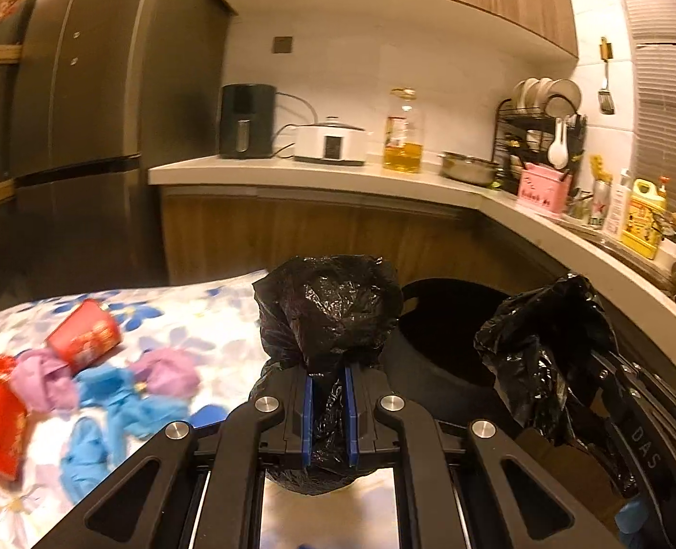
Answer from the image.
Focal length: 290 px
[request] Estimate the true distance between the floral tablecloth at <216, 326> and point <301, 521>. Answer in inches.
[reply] 11.1 in
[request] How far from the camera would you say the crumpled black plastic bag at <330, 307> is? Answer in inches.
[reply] 3.9 in
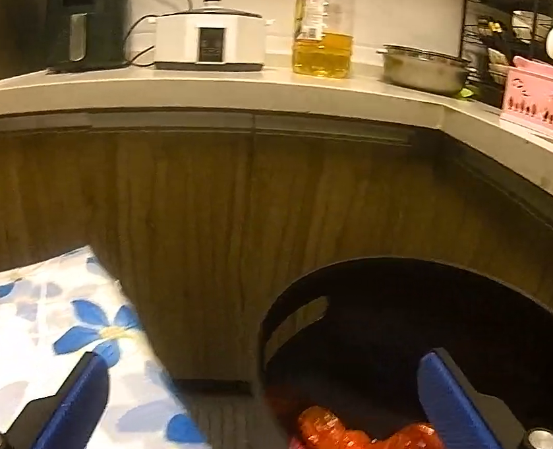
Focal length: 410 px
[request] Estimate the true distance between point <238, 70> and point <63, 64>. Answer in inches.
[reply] 16.9 in
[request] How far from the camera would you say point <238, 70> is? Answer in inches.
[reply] 34.8 in
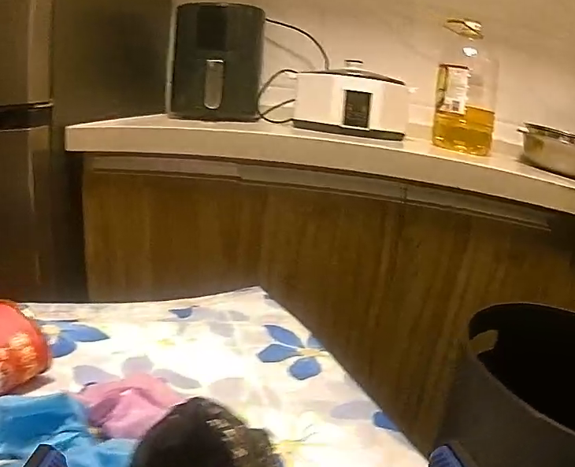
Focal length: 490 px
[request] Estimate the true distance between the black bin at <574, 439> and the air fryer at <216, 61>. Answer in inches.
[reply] 41.5 in
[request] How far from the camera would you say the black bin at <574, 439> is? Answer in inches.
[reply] 8.8 in
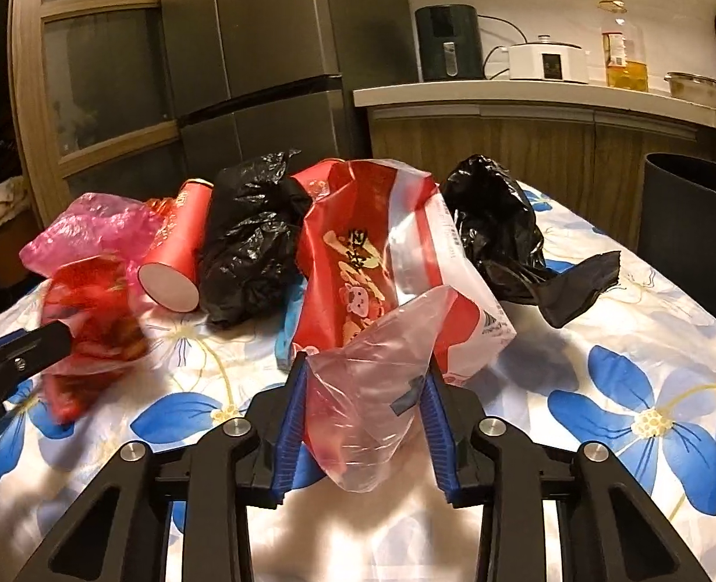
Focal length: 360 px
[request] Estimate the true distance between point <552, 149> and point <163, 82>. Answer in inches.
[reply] 55.2 in
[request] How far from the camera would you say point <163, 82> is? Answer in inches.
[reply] 42.8 in
